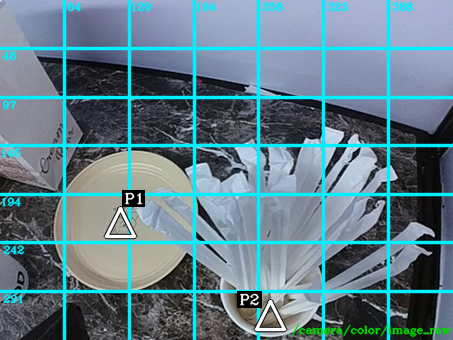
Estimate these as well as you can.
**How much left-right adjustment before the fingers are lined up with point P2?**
1.8 inches right.

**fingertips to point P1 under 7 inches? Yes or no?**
No.

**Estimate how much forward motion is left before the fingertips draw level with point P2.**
4.1 inches.

